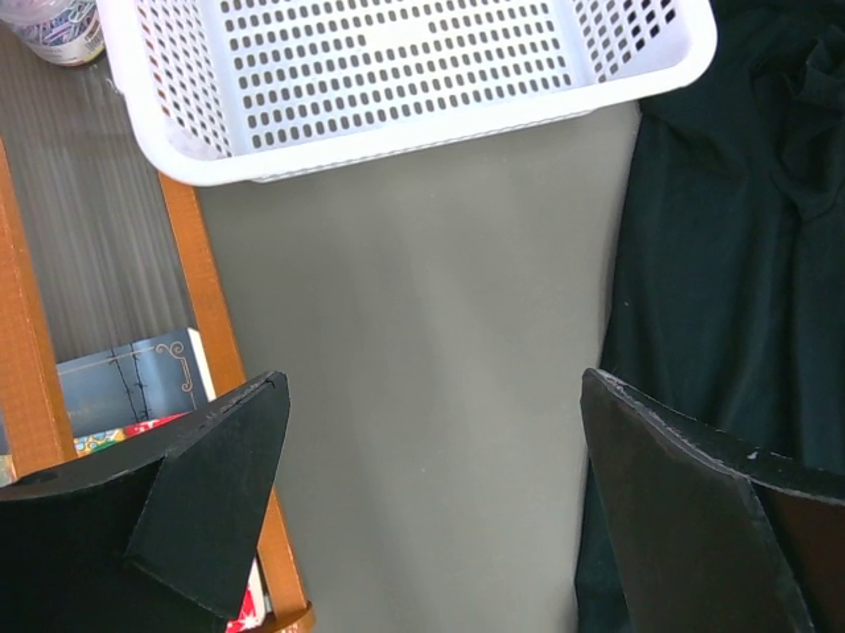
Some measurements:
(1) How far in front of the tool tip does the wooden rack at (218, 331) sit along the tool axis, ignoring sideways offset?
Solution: Around 13.3 centimeters
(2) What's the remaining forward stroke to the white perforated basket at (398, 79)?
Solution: Around 31.6 centimeters
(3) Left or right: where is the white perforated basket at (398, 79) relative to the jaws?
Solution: Left
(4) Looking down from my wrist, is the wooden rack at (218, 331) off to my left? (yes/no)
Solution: Yes
